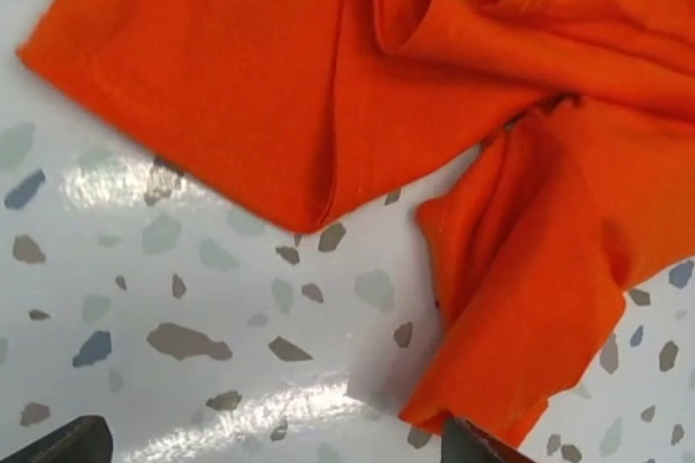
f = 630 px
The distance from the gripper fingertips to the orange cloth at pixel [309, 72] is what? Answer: 14.8 cm
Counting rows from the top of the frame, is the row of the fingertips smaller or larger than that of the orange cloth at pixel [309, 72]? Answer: larger
